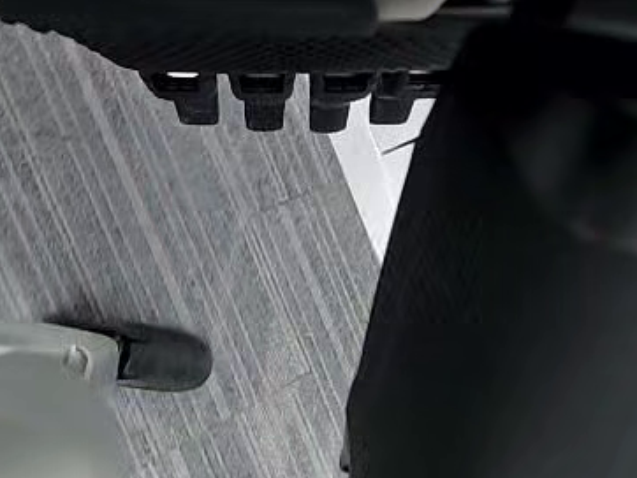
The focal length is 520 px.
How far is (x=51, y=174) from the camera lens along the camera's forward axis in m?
0.547

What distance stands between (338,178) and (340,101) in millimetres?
596

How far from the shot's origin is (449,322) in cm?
6.0

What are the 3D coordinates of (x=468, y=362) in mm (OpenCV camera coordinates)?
(16, 13, 58)

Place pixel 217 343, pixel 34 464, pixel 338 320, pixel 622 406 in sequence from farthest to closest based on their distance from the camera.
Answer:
pixel 338 320 > pixel 217 343 > pixel 34 464 > pixel 622 406

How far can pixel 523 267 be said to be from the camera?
54 millimetres

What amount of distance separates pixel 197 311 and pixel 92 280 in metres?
0.124

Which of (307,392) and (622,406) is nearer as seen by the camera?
(622,406)

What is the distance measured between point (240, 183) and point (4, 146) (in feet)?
0.860

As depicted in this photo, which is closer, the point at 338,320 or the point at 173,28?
the point at 173,28

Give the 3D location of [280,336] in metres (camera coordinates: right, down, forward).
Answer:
(-0.047, 0.121, 0.662)

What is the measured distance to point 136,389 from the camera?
0.580m

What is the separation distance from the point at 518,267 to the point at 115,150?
0.589 m

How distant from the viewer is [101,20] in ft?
0.194

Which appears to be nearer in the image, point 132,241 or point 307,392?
point 132,241

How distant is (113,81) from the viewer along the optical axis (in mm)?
582

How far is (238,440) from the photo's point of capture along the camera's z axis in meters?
0.631

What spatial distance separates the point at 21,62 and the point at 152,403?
39.9cm

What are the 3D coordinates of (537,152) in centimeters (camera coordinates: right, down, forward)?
(2.1, -0.8, 5.2)

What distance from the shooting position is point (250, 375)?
25.24 inches

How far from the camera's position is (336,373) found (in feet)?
2.282

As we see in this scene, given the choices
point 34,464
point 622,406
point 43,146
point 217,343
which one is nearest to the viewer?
point 622,406

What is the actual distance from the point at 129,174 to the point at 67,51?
15.2 cm
